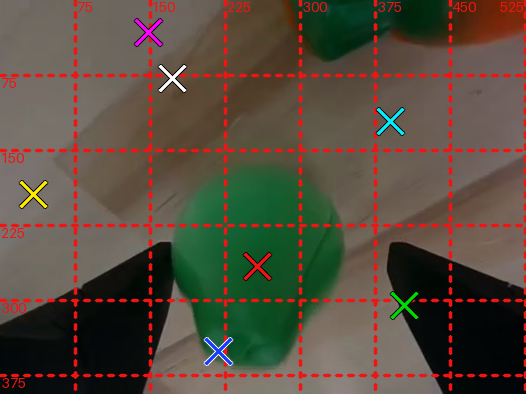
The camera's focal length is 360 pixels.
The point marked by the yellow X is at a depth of twelve centimetres.
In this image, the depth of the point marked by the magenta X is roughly ten centimetres.
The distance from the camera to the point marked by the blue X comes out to eight centimetres.
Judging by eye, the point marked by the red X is eight centimetres from the camera.
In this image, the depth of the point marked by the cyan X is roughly eleven centimetres.
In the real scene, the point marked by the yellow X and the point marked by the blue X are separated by nine centimetres, point to point.
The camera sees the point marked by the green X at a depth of ten centimetres.
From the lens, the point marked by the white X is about ten centimetres away.
